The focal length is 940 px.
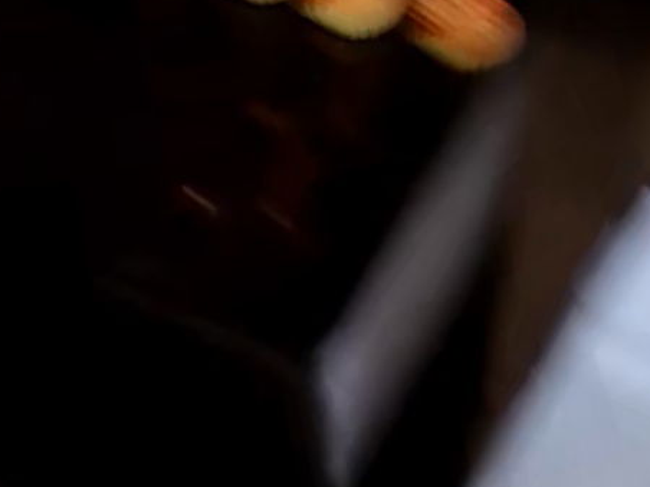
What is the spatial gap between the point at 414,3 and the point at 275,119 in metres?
0.14

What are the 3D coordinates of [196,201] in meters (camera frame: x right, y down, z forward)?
(-0.093, -0.030, 0.681)

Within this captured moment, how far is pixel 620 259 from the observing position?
685mm

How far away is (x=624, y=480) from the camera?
607mm

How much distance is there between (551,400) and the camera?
0.63 metres

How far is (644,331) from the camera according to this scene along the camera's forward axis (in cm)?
64.2

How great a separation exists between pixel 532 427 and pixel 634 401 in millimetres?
71

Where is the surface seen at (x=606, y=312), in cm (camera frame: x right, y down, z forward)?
(19.5, 4.8, 64.7)

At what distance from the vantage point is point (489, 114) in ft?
2.22

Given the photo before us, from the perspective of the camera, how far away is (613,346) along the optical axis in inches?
25.01

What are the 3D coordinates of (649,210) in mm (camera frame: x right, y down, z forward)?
(249, -25, 716)

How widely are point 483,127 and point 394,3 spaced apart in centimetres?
15.6

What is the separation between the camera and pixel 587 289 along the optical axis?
0.68m

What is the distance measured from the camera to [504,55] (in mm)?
732

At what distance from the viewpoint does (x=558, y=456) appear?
2.018 ft
